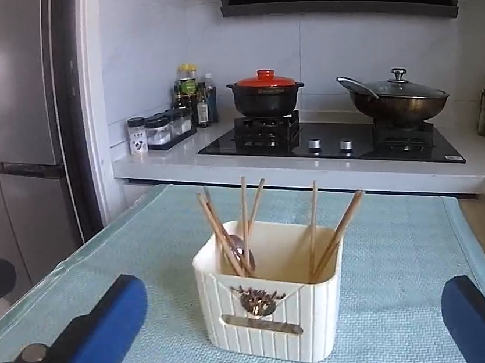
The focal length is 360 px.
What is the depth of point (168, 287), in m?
0.53
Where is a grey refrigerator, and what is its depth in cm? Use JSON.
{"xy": [2, 100], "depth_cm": 92.3}
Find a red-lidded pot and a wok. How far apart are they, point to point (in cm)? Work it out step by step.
Red-lidded pot: pixel (267, 94), depth ≈ 107.4 cm
Wok: pixel (400, 103), depth ≈ 95.1 cm
Difference in the image plane ≈ 37.8 cm
Depth difference = 107.4 − 95.1 = 12.3 cm
Total distance = √(difference in the image plane² + depth difference²) = √(37.8² + 12.3²) = 39.8 cm
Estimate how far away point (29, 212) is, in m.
1.04
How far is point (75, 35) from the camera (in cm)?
78.2
